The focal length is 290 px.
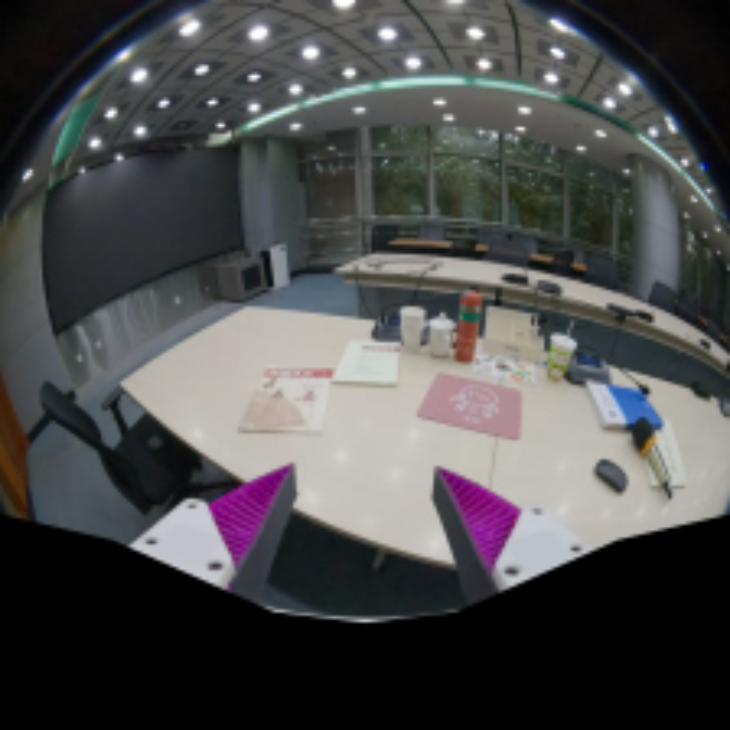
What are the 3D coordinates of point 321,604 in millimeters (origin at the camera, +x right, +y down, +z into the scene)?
(-174, 942, 795)

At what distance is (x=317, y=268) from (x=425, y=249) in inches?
99.53

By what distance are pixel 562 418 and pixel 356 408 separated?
553mm

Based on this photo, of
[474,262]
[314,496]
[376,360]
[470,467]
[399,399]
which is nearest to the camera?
[314,496]

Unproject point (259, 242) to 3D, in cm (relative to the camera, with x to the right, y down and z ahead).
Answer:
(-186.5, -212.6, 443.9)

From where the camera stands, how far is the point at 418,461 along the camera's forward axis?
1.818 ft

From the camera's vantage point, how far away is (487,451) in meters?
0.559

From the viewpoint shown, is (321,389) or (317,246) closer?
(321,389)

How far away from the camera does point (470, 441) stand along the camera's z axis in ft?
1.935

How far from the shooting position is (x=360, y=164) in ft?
14.546

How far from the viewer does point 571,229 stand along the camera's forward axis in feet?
12.842

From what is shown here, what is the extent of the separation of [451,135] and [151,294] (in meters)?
5.655

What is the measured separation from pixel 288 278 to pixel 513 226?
4.277 m

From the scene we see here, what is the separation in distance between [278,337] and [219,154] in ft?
14.444

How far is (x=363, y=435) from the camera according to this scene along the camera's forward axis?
2.070 ft

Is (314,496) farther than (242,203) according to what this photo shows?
No

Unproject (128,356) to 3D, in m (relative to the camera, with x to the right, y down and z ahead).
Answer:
(-3.189, -0.097, 2.821)

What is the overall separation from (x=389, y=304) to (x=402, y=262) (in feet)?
1.313

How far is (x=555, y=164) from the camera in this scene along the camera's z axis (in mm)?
3347

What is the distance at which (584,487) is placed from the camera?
1.378 feet

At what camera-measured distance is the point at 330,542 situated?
1.070 m

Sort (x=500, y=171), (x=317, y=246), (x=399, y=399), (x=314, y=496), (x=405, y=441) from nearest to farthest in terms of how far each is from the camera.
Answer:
(x=314, y=496) < (x=405, y=441) < (x=399, y=399) < (x=500, y=171) < (x=317, y=246)

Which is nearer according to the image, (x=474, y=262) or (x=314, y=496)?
(x=314, y=496)
